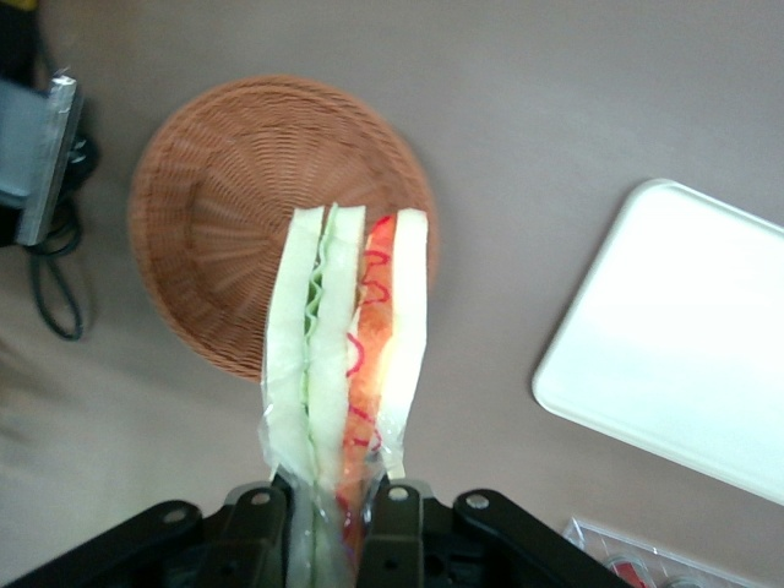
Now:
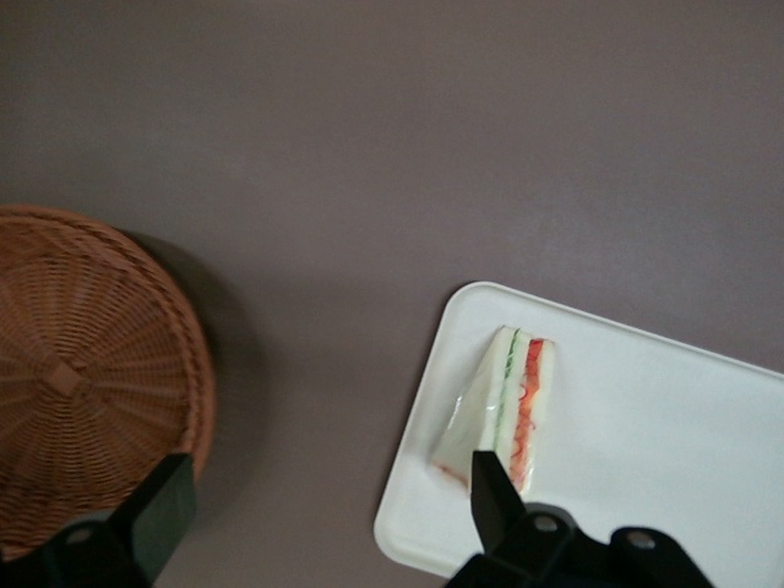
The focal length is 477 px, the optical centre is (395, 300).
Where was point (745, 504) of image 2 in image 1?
out of view
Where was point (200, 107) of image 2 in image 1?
out of view
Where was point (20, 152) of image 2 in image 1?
[258, 24]
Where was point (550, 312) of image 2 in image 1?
[719, 214]
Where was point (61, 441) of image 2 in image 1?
hidden
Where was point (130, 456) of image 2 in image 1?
hidden
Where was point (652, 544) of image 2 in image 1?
on the gripper
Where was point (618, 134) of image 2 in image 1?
out of view
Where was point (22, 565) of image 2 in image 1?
on the gripper
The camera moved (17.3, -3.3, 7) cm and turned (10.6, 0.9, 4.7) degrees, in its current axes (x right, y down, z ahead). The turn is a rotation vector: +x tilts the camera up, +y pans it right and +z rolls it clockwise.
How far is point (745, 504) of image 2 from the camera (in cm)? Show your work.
Same point in image 1: out of view, so can't triangulate
Depth ≈ 41.4 cm
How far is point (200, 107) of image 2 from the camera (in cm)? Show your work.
Same point in image 1: out of view, so can't triangulate
Depth ≈ 40.2 cm
